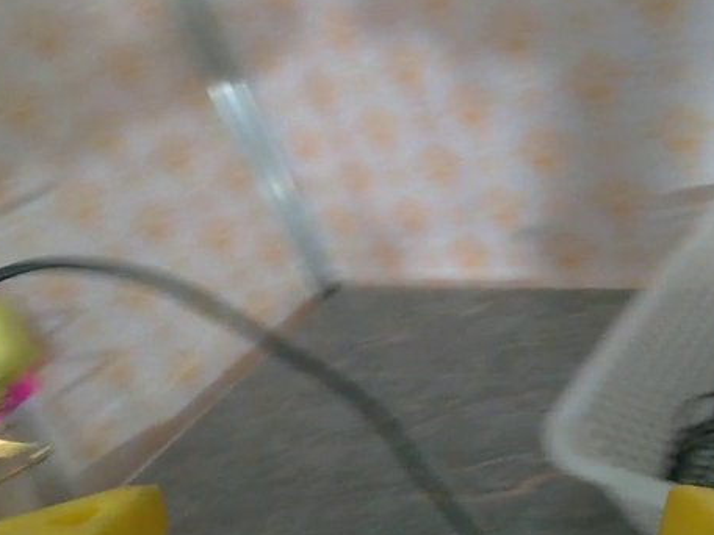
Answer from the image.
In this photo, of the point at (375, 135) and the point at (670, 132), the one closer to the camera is the point at (670, 132).
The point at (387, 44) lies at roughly 27.5 inches from the camera.
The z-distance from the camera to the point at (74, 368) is 29.6 inches.
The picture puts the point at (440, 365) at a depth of 25.7 inches.
